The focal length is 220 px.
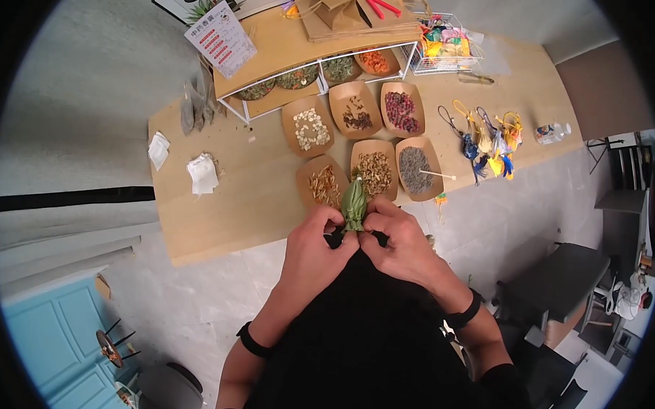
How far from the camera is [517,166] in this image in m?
0.572

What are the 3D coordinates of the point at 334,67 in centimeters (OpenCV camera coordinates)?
(2.0, -40.7, 57.4)

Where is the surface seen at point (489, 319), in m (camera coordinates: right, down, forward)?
(0.252, 0.177, 0.244)

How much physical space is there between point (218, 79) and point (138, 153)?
452 mm

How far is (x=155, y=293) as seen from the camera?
141.1 centimetres

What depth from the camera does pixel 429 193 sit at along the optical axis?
576 millimetres

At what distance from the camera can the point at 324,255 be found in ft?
0.833

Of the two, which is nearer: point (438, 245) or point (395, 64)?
point (395, 64)

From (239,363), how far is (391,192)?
0.520 meters

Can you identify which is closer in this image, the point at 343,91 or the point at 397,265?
the point at 397,265

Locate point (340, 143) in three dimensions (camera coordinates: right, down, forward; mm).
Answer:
(34, -165, 588)

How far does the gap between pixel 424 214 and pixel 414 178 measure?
0.863m

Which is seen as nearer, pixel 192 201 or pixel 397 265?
pixel 397 265

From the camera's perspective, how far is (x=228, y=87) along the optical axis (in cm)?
41.8

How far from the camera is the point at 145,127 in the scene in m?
0.631

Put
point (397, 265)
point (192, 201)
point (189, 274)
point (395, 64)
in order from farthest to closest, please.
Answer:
1. point (189, 274)
2. point (192, 201)
3. point (395, 64)
4. point (397, 265)

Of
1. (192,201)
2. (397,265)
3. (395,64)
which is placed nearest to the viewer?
(397,265)

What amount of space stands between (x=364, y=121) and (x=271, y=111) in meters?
0.263

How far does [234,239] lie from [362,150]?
17.50 inches

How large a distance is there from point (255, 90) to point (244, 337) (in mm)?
596

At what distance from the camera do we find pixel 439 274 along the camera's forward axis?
0.817ft

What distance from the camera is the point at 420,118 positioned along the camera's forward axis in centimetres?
56.4

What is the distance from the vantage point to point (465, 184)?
578 mm
